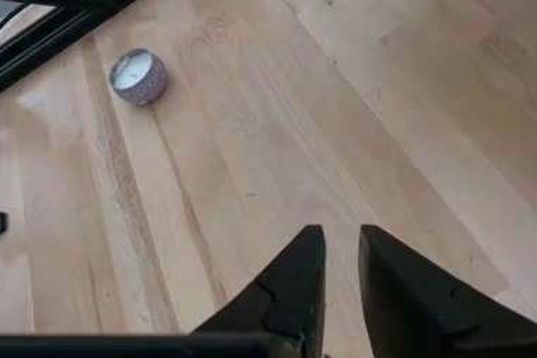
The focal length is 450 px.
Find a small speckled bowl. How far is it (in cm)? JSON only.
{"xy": [139, 76], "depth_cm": 49.1}
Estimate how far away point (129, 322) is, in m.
0.391
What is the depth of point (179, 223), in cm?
42.2
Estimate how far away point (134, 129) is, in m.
0.506
